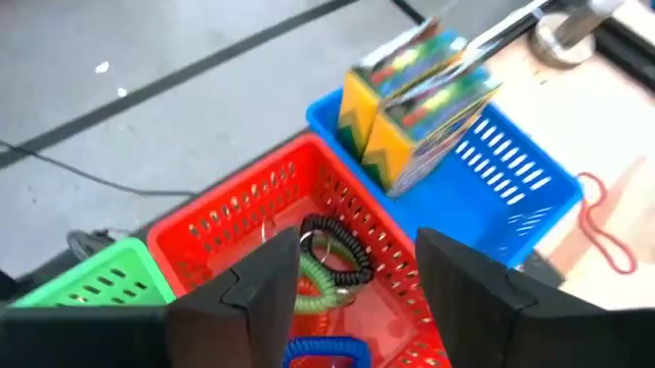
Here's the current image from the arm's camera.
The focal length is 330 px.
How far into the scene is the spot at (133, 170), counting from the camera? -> 1.29 m
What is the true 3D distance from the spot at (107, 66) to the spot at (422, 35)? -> 1.73 m
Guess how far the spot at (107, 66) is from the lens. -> 1.48 m
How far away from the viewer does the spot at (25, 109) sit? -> 1.35 m
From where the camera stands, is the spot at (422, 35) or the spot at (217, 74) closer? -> The spot at (422, 35)
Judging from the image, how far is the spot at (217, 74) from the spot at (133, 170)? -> 0.57 m
